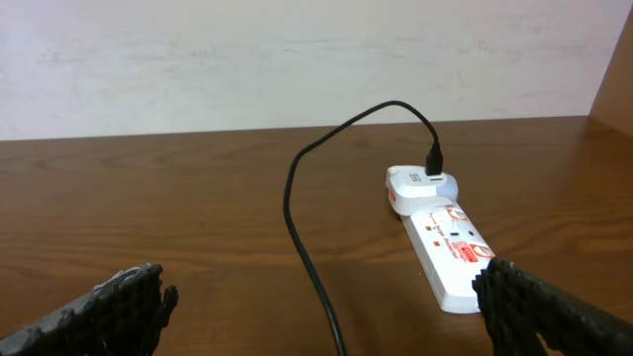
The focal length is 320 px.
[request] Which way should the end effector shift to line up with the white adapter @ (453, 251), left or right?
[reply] Right.
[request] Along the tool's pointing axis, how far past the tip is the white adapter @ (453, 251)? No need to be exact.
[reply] About 17 centimeters.
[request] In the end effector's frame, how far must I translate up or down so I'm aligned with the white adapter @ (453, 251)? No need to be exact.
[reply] Down 12 centimeters.
